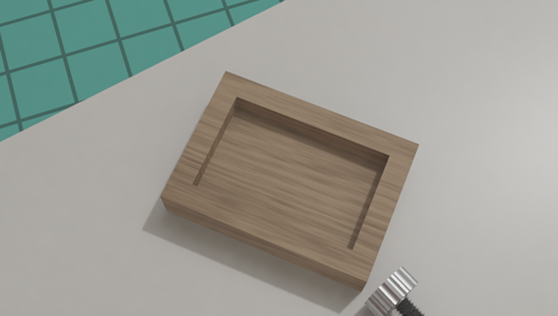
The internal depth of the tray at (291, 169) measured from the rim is 8 millimetres.
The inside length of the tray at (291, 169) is 63 millimetres.
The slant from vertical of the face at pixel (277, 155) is 90 degrees.
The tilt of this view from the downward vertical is 23 degrees.
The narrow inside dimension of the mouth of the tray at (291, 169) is 40 millimetres.
